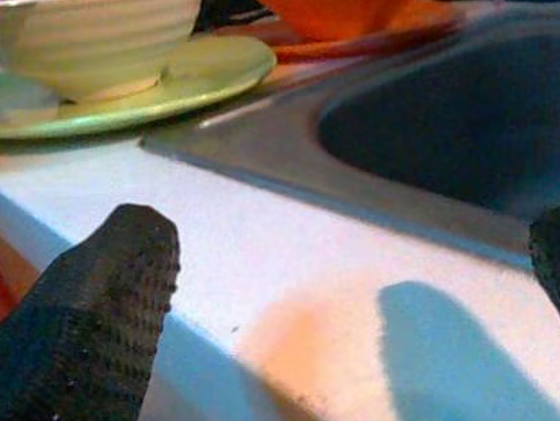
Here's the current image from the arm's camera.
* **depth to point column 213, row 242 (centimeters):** 18
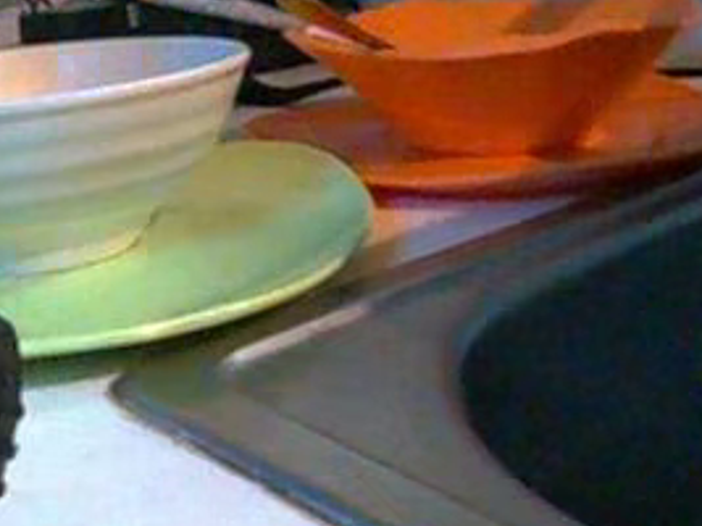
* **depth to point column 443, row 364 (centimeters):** 28
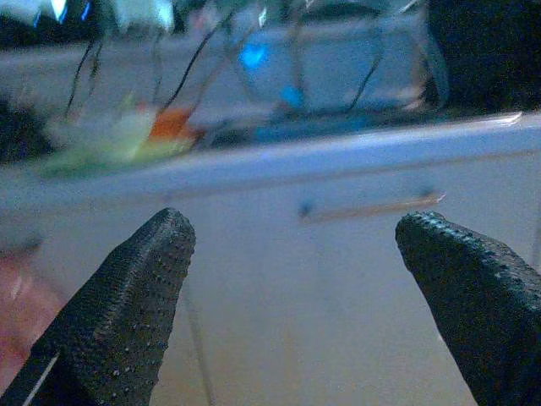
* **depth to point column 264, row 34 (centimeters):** 85
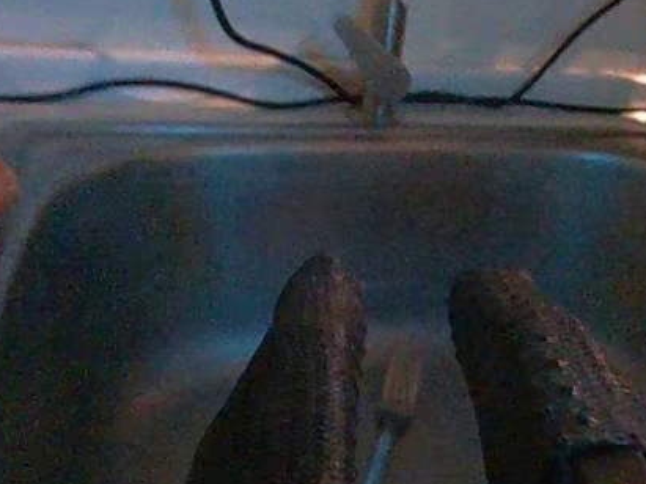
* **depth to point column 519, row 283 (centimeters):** 9
